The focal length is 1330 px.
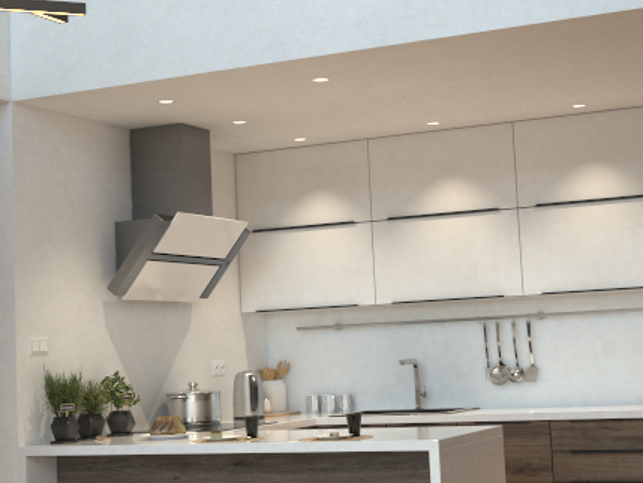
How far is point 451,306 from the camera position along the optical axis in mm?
7626

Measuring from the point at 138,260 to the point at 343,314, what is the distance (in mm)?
1778

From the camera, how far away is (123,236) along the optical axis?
6704mm

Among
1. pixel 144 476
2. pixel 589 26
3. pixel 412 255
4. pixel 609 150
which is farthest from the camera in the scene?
pixel 412 255

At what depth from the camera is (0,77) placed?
5995 mm

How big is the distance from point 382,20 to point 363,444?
5.51ft

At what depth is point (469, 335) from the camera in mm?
7567

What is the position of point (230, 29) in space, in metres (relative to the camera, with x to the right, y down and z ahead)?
(-0.38, -0.89, 5.58)

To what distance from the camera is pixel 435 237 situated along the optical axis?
289 inches

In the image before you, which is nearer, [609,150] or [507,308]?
[609,150]

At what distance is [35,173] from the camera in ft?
20.2

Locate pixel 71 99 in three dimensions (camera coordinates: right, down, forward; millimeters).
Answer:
(-1143, -648, 6074)

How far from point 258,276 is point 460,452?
9.03 ft

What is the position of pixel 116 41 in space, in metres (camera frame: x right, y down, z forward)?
(-0.90, -0.88, 5.83)

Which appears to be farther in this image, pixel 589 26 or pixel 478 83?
pixel 478 83

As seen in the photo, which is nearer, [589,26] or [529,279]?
[589,26]

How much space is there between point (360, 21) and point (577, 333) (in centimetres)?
272

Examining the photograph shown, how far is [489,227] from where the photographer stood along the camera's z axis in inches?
284

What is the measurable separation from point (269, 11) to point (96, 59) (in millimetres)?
867

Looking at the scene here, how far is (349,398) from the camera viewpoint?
25.5ft

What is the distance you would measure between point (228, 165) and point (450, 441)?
311cm

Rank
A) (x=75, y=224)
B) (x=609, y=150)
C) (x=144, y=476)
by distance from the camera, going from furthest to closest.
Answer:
(x=609, y=150)
(x=75, y=224)
(x=144, y=476)

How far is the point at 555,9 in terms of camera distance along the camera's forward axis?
196 inches
